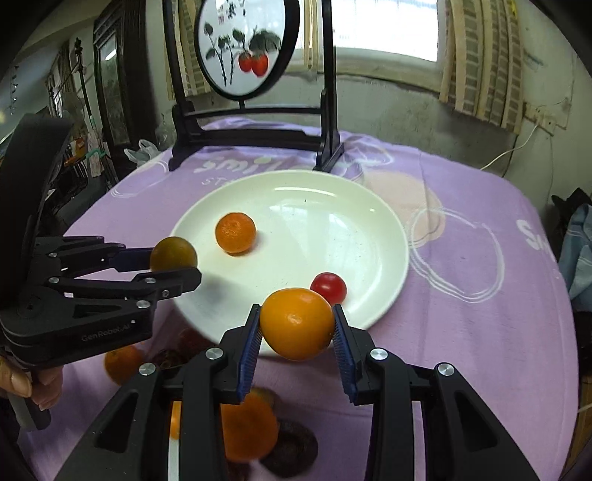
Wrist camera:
Query: Estimate depth: point column 224, row 82. I need it in meters.
Result: Close to 0.362 meters.
Query: Would you say point column 128, row 354 or point column 445, row 138 is farther from the camera?
Result: That's point column 445, row 138.
Query: distance camera point column 165, row 356
I need it in meters.
Result: Close to 0.151 meters.
Query: What is the distance between the camera and point column 160, row 243? I need it in meters.
Result: Approximately 0.153 meters.
Query: What's farther from the viewpoint: point column 425, row 251 or point column 333, row 131?
Result: I'd go with point column 333, row 131.
Query: Could you work out the distance between point column 333, row 131 and point column 165, row 356? I need it in meters.
Result: Approximately 0.383 meters.
